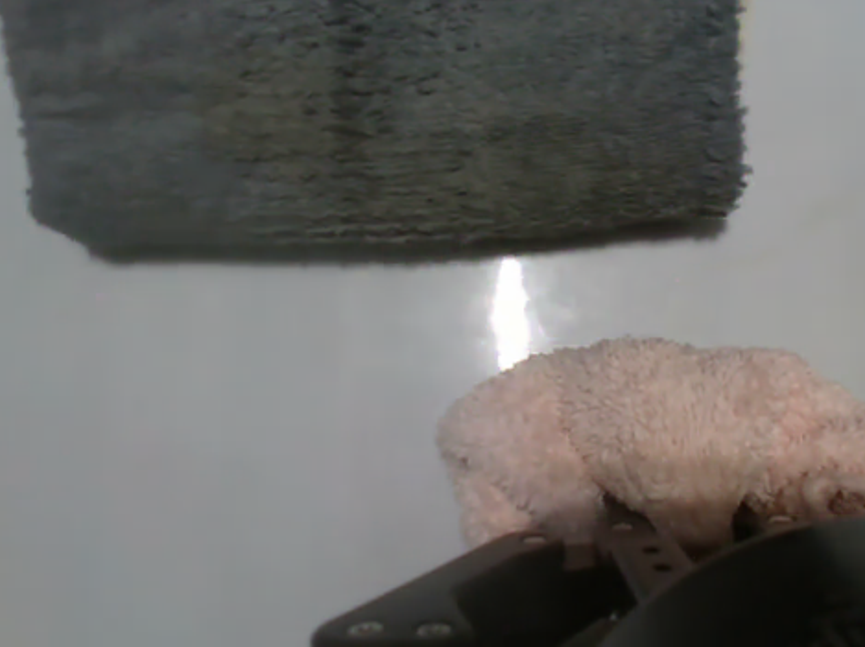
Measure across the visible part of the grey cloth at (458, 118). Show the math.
Physical span ≈ 20.0 cm
Endpoints: (23, 118), (742, 118)
Span in pixels = 742 − 23 = 719 px
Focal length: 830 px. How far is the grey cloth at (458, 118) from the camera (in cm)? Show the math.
Distance = focal length × physical span / span in pixels = 830 × 20.0 / 719 = 23.1 cm
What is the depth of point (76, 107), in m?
0.23
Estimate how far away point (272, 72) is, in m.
0.23
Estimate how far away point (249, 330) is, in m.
0.25
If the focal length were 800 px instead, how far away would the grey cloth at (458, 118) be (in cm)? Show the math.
Distance = focal length × physical span / span in pixels = 800 × 20.0 / 719 = 22.3 cm
